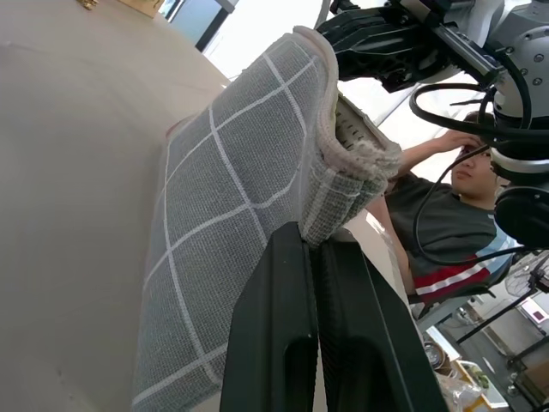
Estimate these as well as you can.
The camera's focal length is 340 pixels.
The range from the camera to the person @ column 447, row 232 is 86.5 cm.
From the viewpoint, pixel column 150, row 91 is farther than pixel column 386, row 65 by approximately 13.6 cm.
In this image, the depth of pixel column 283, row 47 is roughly 15.0 cm.
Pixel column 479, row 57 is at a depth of 16.2 cm.
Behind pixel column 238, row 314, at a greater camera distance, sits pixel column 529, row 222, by 23.1 cm.
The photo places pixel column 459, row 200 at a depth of 89.2 cm.
